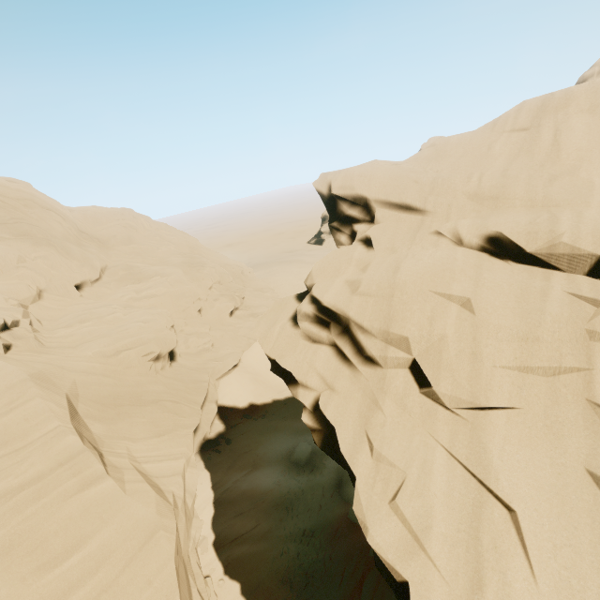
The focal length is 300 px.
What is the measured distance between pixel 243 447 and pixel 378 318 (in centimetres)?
2191

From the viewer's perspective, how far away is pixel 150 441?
15.8 m

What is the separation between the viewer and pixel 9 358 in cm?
1404

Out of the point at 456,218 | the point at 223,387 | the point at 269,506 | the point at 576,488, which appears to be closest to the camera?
the point at 576,488

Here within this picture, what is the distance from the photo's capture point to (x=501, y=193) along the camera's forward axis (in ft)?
20.2

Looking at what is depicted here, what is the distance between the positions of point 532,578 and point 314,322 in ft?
16.5

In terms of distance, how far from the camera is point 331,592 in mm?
14422

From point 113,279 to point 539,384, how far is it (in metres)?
31.6

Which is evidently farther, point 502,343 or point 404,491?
point 502,343

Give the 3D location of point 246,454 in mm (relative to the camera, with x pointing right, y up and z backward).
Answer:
(-4085, -11687, -22734)

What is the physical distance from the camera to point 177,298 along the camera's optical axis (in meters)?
29.4

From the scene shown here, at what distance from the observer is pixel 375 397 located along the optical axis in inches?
207

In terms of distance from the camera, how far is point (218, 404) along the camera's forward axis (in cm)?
2770

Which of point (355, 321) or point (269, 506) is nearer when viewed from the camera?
point (355, 321)

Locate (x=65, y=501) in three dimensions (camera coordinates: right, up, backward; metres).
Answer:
(-7.74, -6.62, -9.88)

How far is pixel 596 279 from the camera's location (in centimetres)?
452

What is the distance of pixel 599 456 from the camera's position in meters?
3.52

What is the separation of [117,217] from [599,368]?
42042mm

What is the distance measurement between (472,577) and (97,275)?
30849mm

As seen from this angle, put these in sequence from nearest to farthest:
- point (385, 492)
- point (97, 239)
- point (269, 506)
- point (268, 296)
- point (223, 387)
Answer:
point (385, 492) → point (269, 506) → point (223, 387) → point (97, 239) → point (268, 296)

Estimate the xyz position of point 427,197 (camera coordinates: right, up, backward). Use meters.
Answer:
(2.92, 2.34, -6.85)

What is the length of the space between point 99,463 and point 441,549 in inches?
483

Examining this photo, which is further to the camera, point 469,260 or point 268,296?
point 268,296
